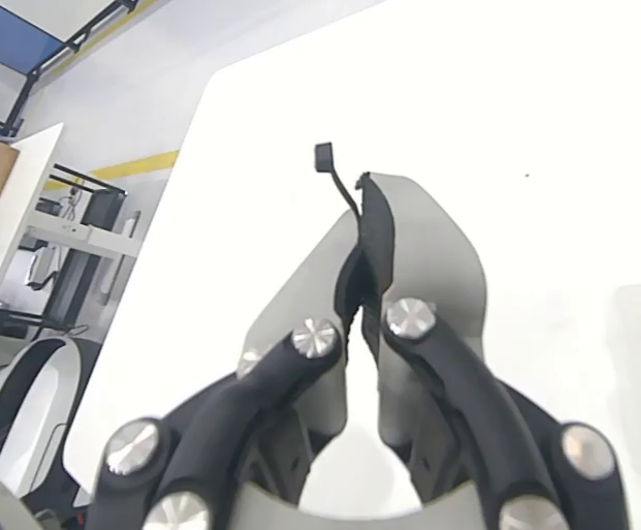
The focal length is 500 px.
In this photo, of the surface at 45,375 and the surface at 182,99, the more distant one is the surface at 182,99.
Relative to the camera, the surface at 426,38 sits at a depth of 0.41m.
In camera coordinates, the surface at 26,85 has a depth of 4.49m.
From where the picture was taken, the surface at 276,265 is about 0.46m away.
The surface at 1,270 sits 1.31m from the camera.
